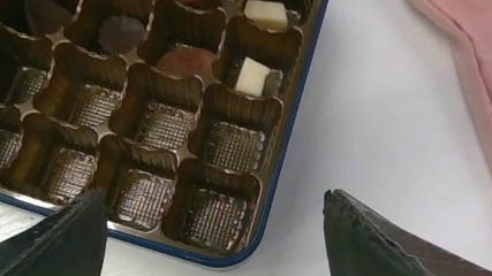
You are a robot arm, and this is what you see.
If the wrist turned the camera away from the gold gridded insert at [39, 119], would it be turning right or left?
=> right
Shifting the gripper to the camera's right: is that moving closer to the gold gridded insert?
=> no
